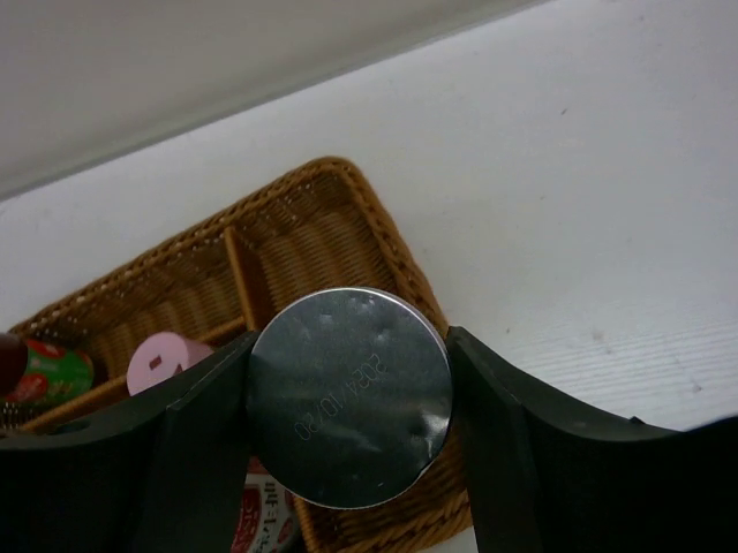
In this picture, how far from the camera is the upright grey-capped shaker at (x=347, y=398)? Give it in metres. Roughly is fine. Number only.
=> 0.11
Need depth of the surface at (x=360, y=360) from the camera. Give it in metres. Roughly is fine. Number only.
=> 0.12
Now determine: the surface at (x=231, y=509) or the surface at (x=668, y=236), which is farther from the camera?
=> surface at (x=668, y=236)
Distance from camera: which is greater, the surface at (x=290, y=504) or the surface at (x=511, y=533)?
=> surface at (x=290, y=504)
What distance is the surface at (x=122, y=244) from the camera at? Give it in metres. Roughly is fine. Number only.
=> 0.50
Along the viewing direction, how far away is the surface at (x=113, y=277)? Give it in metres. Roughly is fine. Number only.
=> 0.40
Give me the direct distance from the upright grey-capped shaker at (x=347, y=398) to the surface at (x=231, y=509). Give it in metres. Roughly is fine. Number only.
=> 0.04
